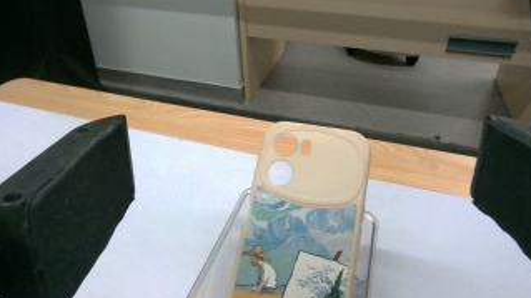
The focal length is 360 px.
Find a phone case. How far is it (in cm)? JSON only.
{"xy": [300, 240], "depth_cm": 24.5}
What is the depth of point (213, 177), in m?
0.39
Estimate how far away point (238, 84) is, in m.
1.67
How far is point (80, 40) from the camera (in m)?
1.49
